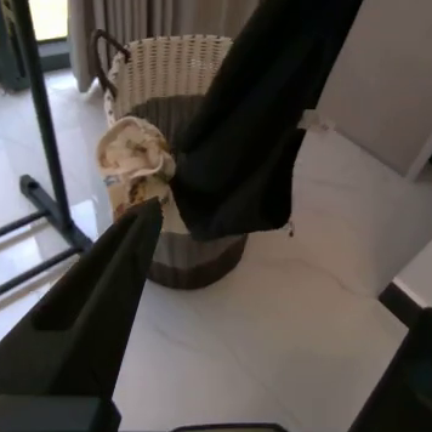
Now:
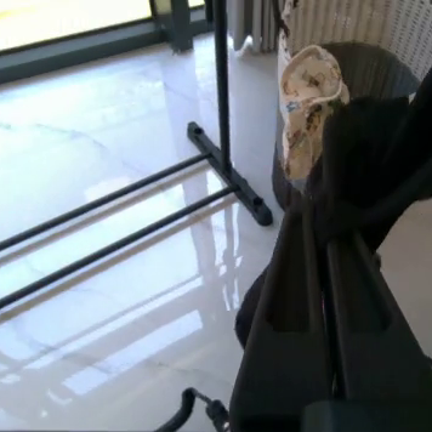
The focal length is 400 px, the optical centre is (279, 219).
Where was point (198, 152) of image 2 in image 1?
[34, 209]
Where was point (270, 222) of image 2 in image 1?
hidden
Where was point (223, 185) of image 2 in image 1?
[65, 245]
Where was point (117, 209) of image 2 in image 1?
out of view
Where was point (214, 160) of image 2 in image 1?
[52, 218]
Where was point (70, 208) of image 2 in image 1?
out of view
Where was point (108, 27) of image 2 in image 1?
out of view
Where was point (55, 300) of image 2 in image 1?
out of view
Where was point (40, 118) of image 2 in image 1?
out of view
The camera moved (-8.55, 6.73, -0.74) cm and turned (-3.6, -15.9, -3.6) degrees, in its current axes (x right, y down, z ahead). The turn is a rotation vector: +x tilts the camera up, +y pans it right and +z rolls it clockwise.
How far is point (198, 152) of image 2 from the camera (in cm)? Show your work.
Same point in image 1: (34, 209)
Lens distortion: small
Corrected for the turn = (34, 209) rotated by (3.6, 15.9, 3.6) degrees = (168, 176)
Parallax in x = 168 - 198 = -30 px
Pixels from centre = 168 - 279 = -111 px
Depth = (focal length · move right - pixels from centre · move ahead) / parallax = (400 · (-8.55) - (-111) · (-0.74)) / (-30) = (-3420 - 82.14) / (-30) = -3502.14 / (-30) = 116.7 cm
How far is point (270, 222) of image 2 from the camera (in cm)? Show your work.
Same point in image 1: hidden, so can't triangulate
Depth by eye ≈ 102.2 cm
